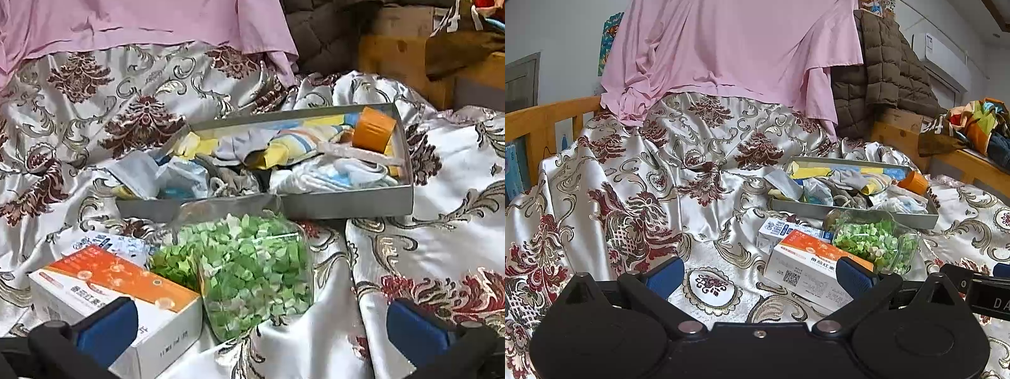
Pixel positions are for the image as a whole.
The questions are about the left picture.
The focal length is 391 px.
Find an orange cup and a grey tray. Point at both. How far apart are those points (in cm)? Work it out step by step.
Orange cup: at (373, 128), depth ~ 40.8 cm
Grey tray: at (364, 204), depth ~ 38.5 cm
Difference in the image plane ~ 8.4 cm
Depth difference = 40.8 - 38.5 = 2.3 cm
Distance = sqrt(difference in the image plane**2 + depth difference**2) = sqrt(8.4**2 + 2.3**2) = 8.7 cm
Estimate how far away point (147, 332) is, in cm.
24.0
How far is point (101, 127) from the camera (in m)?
0.692
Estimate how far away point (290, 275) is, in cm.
30.3
